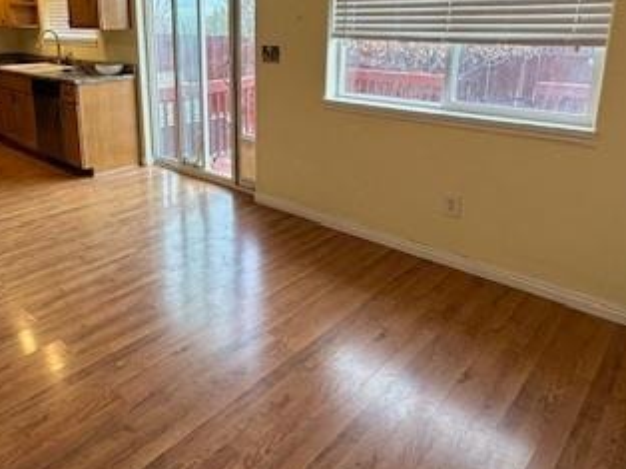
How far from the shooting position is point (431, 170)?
3.02m

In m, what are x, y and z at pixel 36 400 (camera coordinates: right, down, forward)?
(-1.05, 0.61, 1.94)

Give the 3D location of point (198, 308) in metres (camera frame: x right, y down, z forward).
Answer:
(-0.59, 0.34, 2.58)

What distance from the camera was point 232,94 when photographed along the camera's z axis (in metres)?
3.99

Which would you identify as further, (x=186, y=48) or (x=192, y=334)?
(x=186, y=48)

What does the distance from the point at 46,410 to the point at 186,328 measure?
0.68 metres

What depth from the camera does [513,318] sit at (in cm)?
268

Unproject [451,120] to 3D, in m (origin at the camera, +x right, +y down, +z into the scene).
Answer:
(0.73, -0.64, 2.84)

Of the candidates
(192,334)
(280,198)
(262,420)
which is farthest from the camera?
(280,198)

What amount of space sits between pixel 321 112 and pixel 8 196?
2621 mm

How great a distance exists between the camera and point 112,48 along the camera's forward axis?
4572mm

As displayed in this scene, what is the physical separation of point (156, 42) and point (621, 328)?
12.9 ft

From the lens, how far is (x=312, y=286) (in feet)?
9.32

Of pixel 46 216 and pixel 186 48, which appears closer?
pixel 46 216

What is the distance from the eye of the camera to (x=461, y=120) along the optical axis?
9.20 feet

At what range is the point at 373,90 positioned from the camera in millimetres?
3170

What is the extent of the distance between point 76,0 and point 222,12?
1507mm

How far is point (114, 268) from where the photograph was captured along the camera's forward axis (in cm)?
288

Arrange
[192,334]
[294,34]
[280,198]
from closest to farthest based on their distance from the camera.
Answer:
[192,334] < [294,34] < [280,198]

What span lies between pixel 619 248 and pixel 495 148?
2.24ft

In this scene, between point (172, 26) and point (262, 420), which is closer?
point (262, 420)

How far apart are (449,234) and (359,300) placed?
28.2 inches

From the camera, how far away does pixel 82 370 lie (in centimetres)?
210
